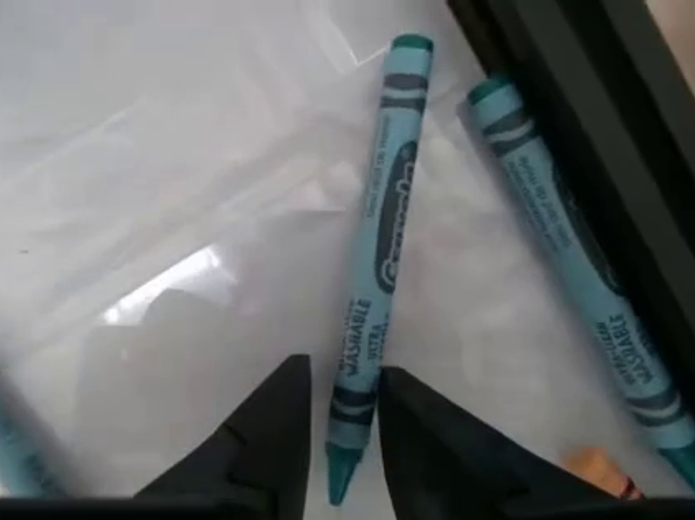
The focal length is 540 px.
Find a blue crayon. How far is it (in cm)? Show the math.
Pixel: (407, 65)
Endpoints: (336, 504), (412, 35)
Apparent size = sqrt((412 - 336)**2 + (504 - 35)**2) = 475 px
Actual size ~ 9.5 cm
Distance from the camera = focal length * actual size / apparent size = 540 * 9.5 / 475 = 10.8 cm
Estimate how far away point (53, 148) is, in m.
0.116
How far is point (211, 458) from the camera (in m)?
0.067
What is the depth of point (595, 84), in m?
0.092
